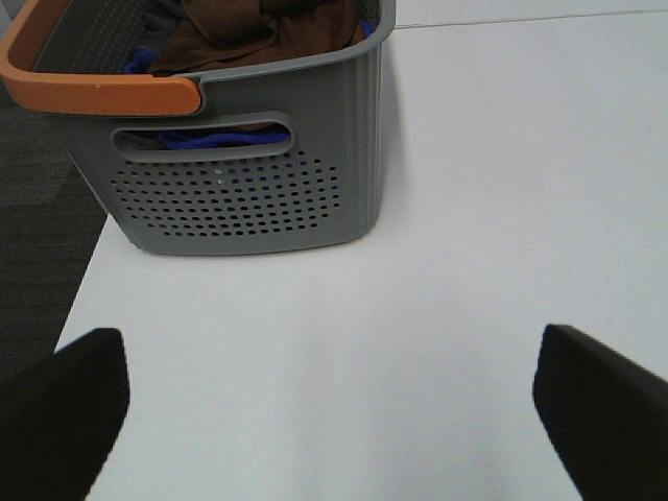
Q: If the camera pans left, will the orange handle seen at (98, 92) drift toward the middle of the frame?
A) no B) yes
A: B
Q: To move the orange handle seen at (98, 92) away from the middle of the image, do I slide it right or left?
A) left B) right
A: A
